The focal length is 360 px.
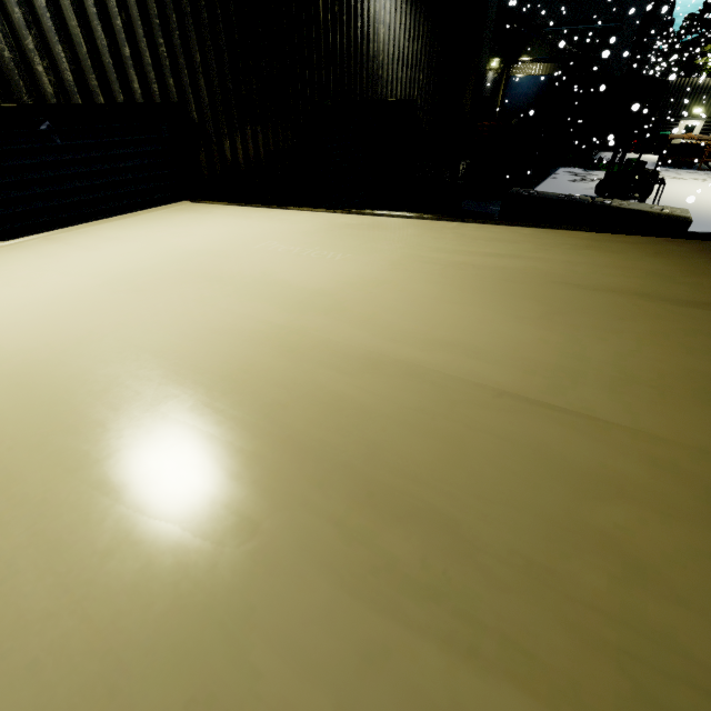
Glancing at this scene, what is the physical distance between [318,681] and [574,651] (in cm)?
32

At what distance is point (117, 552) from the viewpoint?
59cm

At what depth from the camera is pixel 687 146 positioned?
2403 centimetres

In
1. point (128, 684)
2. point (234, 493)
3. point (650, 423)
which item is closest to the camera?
point (128, 684)

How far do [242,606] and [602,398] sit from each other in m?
0.83

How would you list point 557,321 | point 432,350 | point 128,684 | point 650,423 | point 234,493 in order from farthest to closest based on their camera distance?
point 557,321 → point 432,350 → point 650,423 → point 234,493 → point 128,684

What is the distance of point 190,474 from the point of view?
2.33 ft

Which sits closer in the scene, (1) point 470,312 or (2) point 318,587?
(2) point 318,587

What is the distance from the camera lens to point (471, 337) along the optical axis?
1067mm

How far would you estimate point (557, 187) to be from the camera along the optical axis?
19.0 meters

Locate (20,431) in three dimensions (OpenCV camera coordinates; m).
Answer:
(-0.81, 0.18, 0.86)

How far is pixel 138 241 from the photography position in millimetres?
2359

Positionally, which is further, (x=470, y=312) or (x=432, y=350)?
(x=470, y=312)

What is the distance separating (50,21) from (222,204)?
5.00 feet

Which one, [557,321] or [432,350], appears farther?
[557,321]

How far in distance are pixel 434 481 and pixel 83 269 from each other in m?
2.17

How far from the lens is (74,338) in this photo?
49.1 inches

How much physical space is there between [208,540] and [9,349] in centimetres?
117

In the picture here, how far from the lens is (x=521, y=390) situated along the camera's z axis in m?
0.85

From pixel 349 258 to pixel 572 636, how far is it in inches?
62.4

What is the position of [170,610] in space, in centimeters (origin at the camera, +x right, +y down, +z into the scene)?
(-26, 37, 51)

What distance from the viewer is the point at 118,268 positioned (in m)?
1.90

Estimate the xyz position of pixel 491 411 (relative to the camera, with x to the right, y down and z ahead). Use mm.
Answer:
(306, 126, 799)
